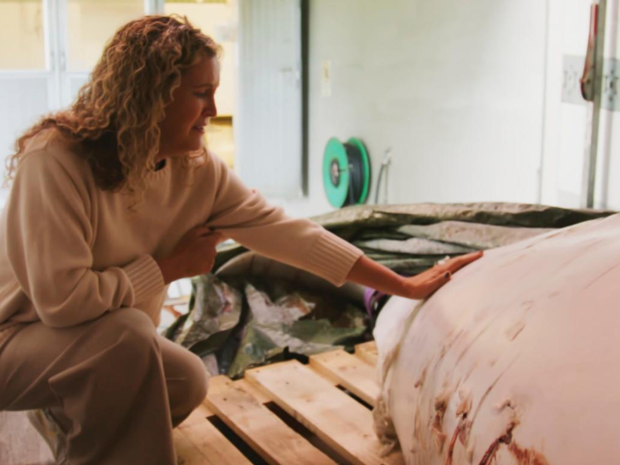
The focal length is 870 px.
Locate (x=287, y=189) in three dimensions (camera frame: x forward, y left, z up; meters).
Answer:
(5.07, 0.13, 0.25)

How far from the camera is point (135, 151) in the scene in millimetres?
1604

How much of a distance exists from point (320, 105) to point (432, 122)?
3.76ft

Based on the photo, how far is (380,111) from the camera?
432 centimetres

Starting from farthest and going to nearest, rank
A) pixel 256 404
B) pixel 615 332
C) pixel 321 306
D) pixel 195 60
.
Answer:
pixel 321 306
pixel 256 404
pixel 195 60
pixel 615 332

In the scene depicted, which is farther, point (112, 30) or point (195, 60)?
point (112, 30)

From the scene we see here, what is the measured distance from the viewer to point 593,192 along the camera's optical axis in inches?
110

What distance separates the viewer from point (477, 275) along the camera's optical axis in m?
1.59

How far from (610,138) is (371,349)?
1021 mm

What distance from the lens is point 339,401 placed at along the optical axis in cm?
214

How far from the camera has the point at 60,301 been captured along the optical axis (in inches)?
61.6

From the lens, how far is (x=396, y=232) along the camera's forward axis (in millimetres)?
2718

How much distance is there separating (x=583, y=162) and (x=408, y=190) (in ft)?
4.44

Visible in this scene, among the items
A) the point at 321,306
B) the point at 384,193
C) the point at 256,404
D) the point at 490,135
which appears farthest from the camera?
the point at 384,193

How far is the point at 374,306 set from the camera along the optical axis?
8.75ft

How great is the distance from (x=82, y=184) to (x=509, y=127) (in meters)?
2.12

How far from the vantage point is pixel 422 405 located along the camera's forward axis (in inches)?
60.0

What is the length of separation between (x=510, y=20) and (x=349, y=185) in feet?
4.79

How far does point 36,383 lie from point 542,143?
2.10m

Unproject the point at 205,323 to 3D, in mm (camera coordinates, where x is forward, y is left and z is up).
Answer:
(2613, 313, -273)

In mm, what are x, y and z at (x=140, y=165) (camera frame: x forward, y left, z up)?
(1619, 313, 123)

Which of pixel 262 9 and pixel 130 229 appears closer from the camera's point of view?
pixel 130 229

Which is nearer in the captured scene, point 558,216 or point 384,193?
point 558,216
